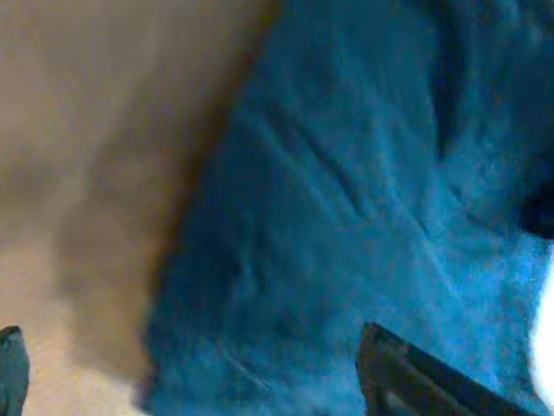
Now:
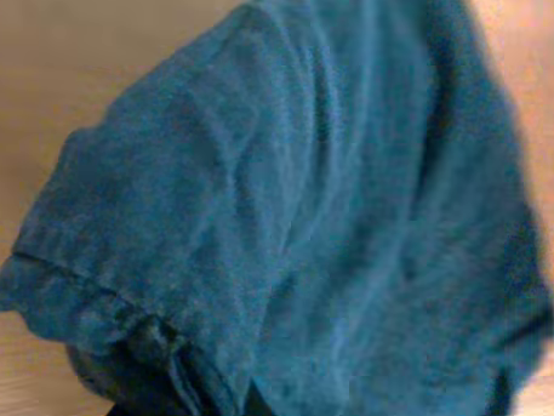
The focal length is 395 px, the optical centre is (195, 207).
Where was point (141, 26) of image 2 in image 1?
out of view
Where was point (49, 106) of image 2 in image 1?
out of view
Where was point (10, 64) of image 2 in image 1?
out of view
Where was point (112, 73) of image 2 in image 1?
out of view
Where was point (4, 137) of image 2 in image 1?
out of view
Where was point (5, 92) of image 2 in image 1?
out of view
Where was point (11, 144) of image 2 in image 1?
out of view
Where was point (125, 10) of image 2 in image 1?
out of view
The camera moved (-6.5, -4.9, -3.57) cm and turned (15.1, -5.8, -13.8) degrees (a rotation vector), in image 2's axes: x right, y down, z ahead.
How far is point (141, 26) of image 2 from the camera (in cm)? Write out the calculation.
Same point in image 1: out of view, so can't triangulate
Depth ~ 20.1 cm
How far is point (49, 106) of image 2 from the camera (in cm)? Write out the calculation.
Same point in image 1: out of view, so can't triangulate
Depth ~ 17.6 cm
